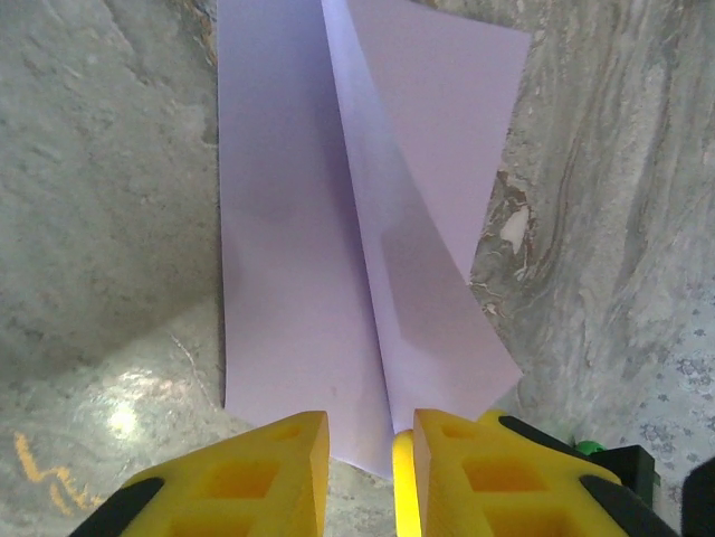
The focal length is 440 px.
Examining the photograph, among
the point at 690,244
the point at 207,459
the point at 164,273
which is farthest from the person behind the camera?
the point at 690,244

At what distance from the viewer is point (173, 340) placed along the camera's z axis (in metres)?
0.098

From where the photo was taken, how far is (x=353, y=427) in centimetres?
15.7

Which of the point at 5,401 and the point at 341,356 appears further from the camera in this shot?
the point at 341,356

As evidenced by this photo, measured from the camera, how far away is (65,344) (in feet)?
0.272

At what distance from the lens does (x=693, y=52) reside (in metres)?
0.240

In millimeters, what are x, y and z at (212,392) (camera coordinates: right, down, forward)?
(-38, 31, 110)

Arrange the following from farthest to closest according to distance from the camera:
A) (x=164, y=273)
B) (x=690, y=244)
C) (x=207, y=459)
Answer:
(x=690, y=244)
(x=164, y=273)
(x=207, y=459)

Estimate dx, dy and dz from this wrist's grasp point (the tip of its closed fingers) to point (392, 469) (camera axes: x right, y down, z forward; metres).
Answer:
(0.011, 0.050, 0.092)

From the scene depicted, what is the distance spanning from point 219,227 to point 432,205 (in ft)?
0.237

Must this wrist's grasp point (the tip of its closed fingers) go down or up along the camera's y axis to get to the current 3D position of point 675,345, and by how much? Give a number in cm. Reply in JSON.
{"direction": "down", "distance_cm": 7.7}

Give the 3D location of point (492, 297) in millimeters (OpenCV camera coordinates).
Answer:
(56, 12, 191)

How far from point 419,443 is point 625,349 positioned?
408mm

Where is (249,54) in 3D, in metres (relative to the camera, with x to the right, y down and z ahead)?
(-0.022, -0.042, 0.085)

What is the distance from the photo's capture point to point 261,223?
4.00 inches

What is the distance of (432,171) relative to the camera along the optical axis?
5.33 inches

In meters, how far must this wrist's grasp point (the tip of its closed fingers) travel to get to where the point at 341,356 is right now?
0.047

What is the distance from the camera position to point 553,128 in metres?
0.172

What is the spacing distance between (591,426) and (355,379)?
0.406 metres

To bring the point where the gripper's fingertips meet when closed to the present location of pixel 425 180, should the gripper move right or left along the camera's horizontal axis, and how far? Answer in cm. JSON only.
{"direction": "right", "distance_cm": 1.8}

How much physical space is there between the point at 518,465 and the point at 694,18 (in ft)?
0.875

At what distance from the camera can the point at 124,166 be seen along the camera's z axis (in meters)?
0.078

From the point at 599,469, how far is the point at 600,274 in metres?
0.247

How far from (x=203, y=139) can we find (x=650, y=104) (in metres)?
0.241

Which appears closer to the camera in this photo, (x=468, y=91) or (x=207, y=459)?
(x=207, y=459)

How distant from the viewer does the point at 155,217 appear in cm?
8.5

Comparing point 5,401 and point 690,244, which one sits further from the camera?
point 690,244
